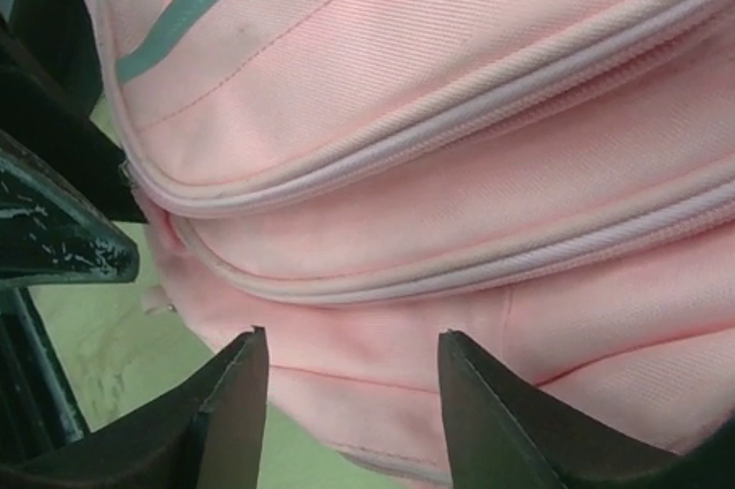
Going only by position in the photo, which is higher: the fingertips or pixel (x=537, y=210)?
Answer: pixel (x=537, y=210)
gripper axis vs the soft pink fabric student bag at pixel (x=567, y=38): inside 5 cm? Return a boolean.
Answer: false
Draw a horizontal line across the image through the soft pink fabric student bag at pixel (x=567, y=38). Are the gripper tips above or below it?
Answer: below
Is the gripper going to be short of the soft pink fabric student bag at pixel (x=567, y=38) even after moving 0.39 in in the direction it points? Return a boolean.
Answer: true
